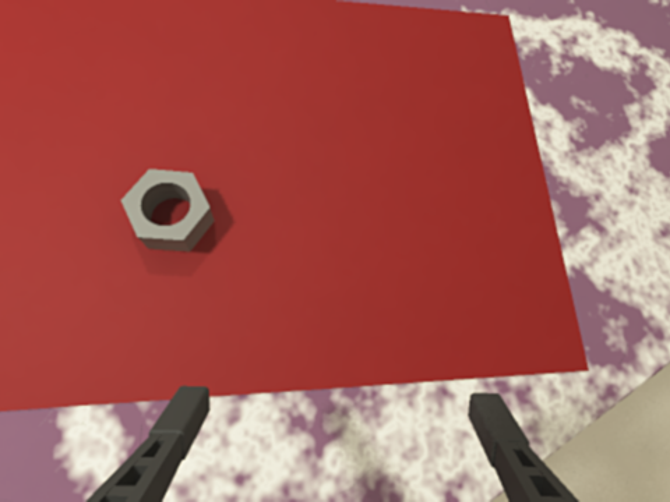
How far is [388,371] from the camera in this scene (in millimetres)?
233

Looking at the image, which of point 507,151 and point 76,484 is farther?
point 507,151

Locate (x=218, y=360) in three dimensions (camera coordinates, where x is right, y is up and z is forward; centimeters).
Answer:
(-6.1, -5.7, 22.1)

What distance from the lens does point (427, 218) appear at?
26.4 cm

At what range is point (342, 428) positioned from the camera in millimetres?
221

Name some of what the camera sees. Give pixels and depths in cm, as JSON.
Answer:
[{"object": "nut", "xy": [158, 193], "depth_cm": 23.2}]

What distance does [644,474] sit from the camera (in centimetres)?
101.6

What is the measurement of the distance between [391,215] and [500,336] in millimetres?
97

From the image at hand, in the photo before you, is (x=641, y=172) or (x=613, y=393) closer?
(x=613, y=393)

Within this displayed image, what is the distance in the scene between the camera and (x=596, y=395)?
24.7cm

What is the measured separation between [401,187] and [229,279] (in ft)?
0.394

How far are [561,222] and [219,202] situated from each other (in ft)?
0.725

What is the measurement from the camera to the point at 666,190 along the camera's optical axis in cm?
30.1

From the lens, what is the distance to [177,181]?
22.6 cm

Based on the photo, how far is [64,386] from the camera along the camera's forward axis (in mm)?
207

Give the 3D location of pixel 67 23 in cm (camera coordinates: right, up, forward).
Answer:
(-16.9, 14.4, 26.7)

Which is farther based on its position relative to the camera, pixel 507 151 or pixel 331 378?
pixel 507 151

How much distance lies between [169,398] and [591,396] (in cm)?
23.7
